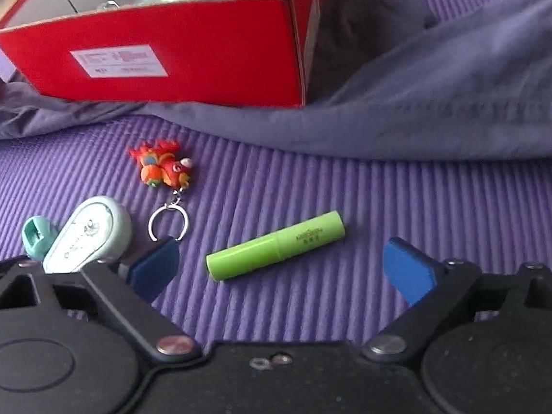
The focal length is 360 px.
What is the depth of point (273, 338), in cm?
18.1
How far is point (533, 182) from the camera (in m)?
0.20
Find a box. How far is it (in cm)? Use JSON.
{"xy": [246, 49], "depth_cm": 21.4}
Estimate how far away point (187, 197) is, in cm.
23.9
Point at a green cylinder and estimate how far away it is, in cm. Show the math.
Location: (316, 232)
Edges: (209, 270), (342, 223)
Size in pixels = √((342 - 209)² + (270 - 223)²) = 141 px
Real size ≈ 8.0 cm
Depth = focal length × real size / size in pixels = 360 × 8.0 / 141 = 20.4 cm
